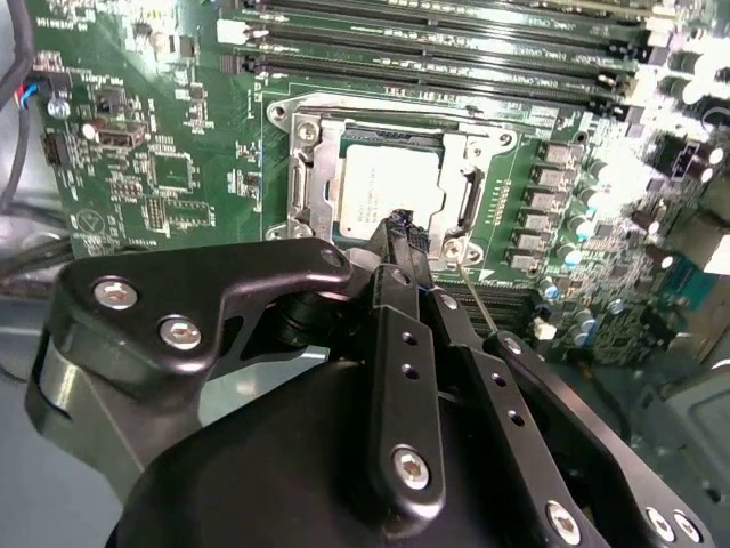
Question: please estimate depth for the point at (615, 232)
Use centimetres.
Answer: It's roughly 21.2 cm from the lens.

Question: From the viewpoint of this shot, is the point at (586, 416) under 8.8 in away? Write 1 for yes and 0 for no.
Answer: 1

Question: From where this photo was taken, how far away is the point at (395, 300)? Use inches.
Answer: Close to 4.3 in.

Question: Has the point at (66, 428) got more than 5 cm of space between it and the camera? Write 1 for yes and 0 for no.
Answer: 1

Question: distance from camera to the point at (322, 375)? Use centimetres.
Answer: The point at (322, 375) sits about 8.3 cm away.

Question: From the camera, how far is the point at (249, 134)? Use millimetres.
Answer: Roughly 186 mm from the viewpoint.

